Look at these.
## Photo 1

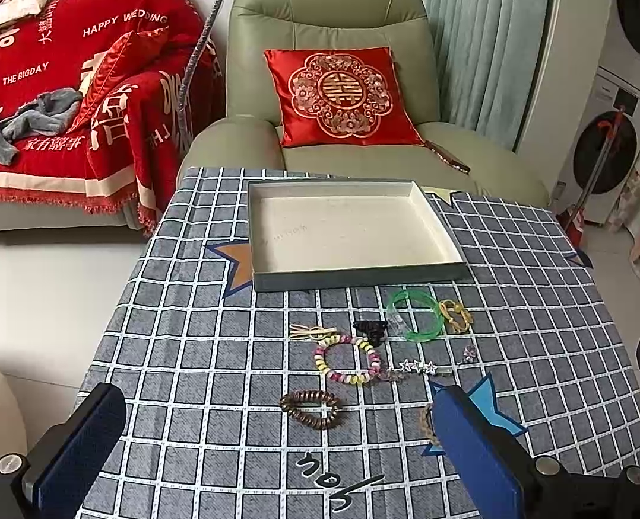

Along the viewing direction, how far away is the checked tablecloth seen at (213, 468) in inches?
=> 11.3 inches.
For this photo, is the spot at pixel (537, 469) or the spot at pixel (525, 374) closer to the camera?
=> The spot at pixel (537, 469).
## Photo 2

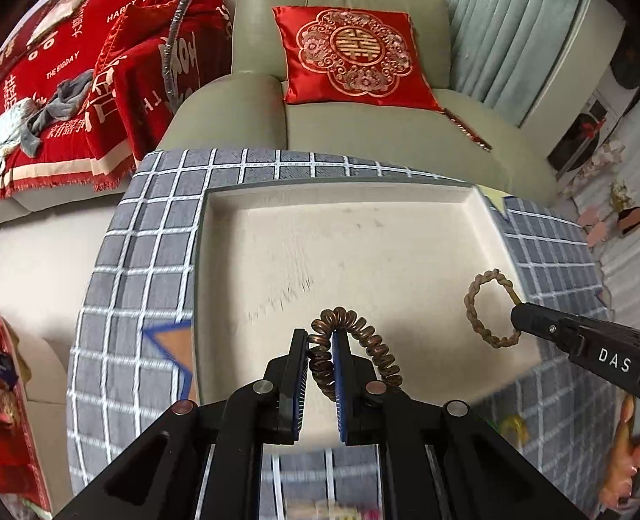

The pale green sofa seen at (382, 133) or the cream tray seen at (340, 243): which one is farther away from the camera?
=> The pale green sofa.
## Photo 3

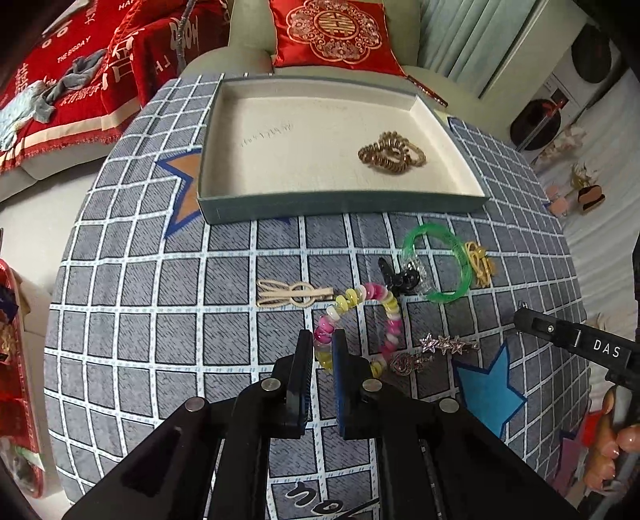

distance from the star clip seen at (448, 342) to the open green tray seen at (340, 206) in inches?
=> 5.7 inches.
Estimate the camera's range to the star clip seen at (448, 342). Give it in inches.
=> 7.1 inches.
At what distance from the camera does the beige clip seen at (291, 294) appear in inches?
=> 7.0 inches.
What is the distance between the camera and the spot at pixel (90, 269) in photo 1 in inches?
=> 45.4 inches.
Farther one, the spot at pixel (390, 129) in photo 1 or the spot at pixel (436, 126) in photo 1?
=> The spot at pixel (436, 126) in photo 1.
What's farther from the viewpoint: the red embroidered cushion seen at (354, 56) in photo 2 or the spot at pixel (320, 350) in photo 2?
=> The red embroidered cushion seen at (354, 56) in photo 2.
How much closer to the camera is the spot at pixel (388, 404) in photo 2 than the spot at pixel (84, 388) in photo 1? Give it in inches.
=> 9.9 inches.
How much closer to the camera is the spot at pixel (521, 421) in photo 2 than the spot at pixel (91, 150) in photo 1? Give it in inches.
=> 27.1 inches.
